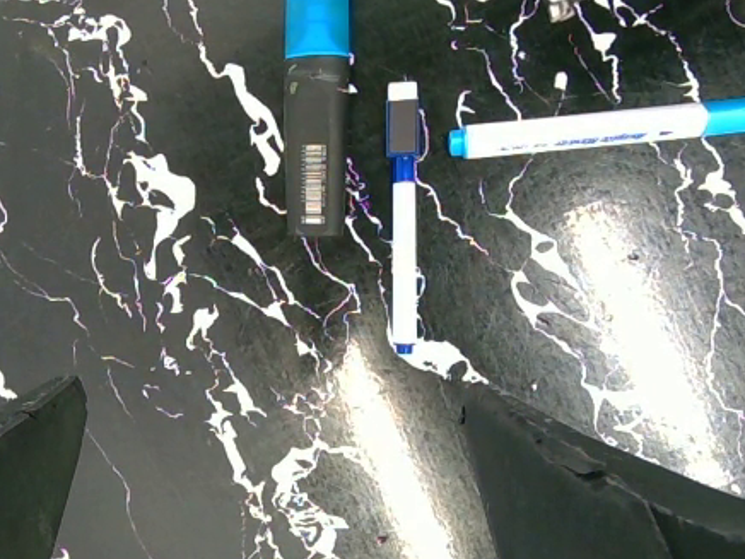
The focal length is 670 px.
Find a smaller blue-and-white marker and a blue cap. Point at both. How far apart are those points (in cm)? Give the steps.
Smaller blue-and-white marker: at (404, 105), depth ~ 26.8 cm
Blue cap: at (316, 14), depth ~ 26.8 cm
Difference in the image plane ~ 5.1 cm
Depth difference = 26.8 - 26.8 = 0.0 cm
Straight-line distance = sqrt(difference in the image plane**2 + depth difference**2) = sqrt(5.1**2 + 0.0**2) = 5.1 cm
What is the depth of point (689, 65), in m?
0.253
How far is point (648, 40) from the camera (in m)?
0.256
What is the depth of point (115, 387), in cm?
32.1
